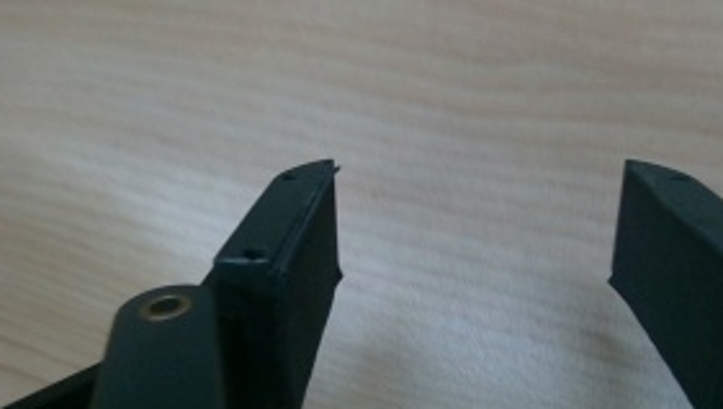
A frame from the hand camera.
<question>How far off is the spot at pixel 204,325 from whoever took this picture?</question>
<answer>About 0.067 meters from the camera.</answer>
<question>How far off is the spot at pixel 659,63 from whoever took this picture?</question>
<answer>About 0.145 meters from the camera.</answer>
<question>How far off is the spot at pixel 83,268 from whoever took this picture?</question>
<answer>About 0.151 meters from the camera.</answer>
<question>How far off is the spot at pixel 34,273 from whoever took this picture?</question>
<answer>About 0.153 meters from the camera.</answer>
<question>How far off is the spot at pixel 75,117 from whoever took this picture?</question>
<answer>About 0.175 meters from the camera.</answer>
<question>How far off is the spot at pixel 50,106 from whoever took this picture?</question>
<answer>About 0.179 meters from the camera.</answer>
